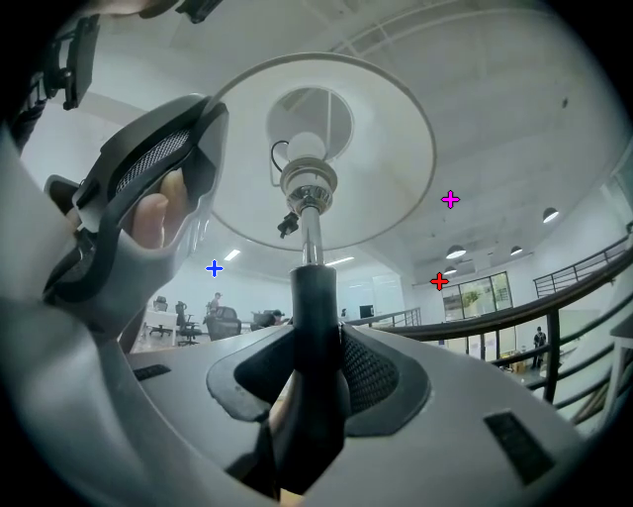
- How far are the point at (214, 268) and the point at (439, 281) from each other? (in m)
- roughly 9.94 m
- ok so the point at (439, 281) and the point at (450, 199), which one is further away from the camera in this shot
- the point at (439, 281)
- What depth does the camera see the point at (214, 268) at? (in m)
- roughly 5.39 m
